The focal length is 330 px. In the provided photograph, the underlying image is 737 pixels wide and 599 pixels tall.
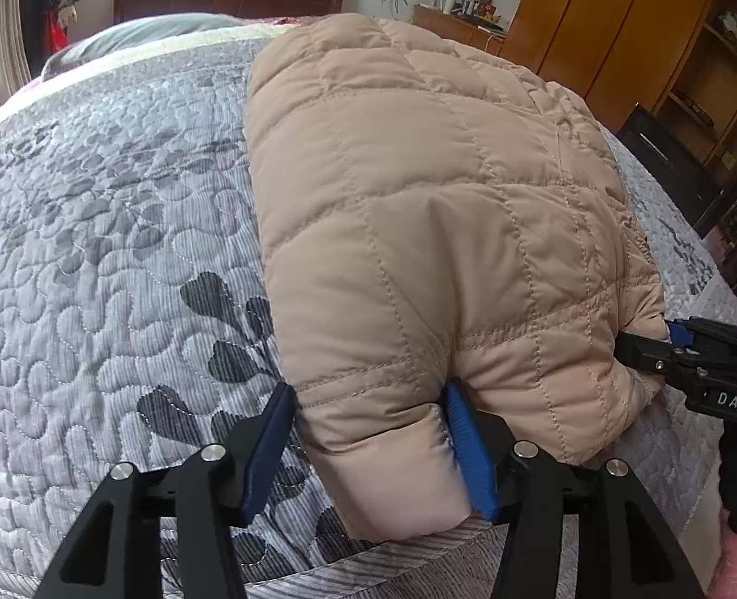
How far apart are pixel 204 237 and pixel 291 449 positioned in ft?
0.361

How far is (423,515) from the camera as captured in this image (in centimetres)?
8.6

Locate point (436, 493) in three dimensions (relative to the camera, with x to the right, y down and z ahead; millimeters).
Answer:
(21, 60, 87)

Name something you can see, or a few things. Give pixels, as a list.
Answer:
- bed (72, 258)

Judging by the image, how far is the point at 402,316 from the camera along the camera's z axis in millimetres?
97

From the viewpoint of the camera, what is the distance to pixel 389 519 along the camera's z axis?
8.6 centimetres

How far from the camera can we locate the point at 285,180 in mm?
119

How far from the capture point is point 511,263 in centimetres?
10.8

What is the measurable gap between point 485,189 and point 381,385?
0.079 metres

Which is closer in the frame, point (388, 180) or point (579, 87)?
point (388, 180)

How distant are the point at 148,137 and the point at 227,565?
27.2 cm

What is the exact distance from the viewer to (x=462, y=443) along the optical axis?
0.088 meters

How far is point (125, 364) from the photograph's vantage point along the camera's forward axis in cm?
10.7

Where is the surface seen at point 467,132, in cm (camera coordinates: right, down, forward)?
(4.2, -7.2, 12.3)

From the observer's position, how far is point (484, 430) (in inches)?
3.25

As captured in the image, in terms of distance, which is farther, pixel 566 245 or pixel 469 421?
pixel 566 245

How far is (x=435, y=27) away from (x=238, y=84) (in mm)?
2614
